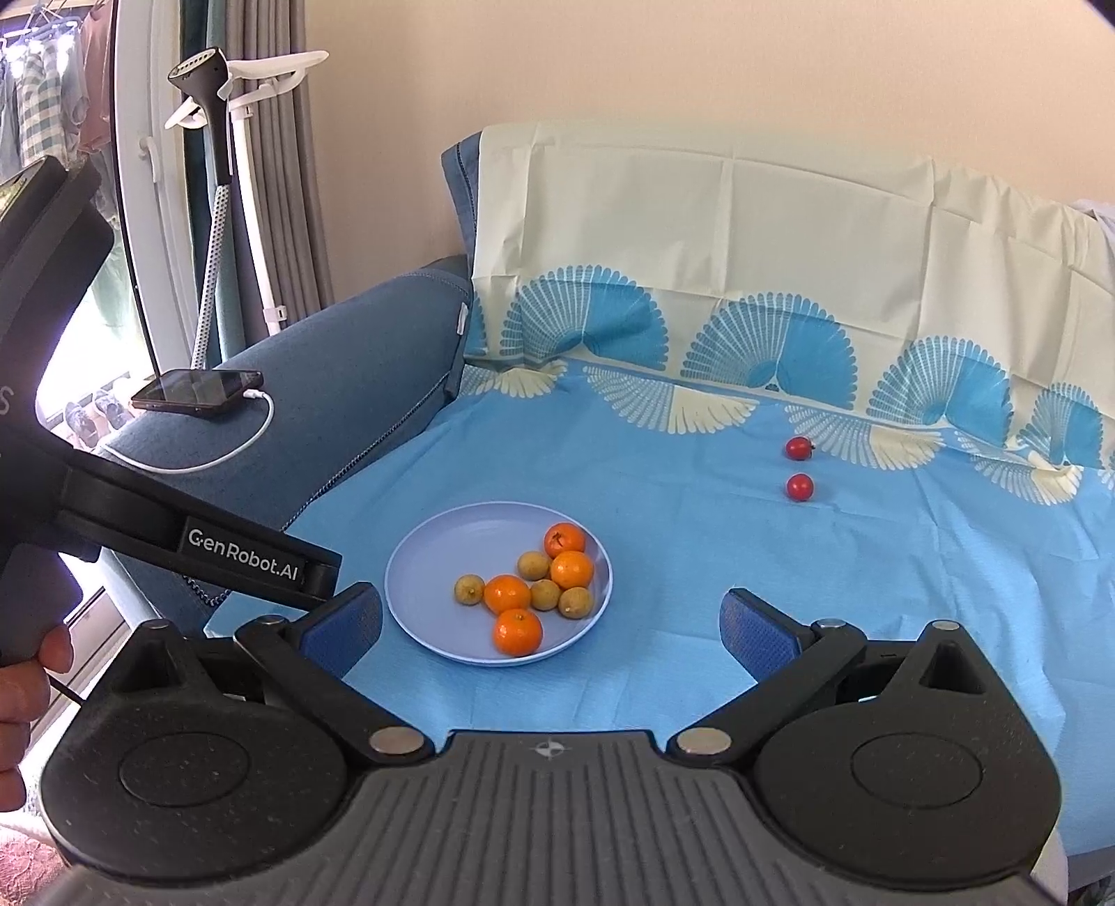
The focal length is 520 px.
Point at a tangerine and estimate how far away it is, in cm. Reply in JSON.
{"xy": [516, 633], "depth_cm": 37.3}
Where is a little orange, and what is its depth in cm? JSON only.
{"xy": [505, 592], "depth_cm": 40.3}
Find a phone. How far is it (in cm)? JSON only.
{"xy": [203, 394], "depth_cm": 41.0}
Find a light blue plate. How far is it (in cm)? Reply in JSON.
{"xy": [481, 539], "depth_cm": 48.7}
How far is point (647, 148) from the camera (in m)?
0.64
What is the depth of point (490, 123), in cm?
79.6
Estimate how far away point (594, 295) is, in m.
0.73
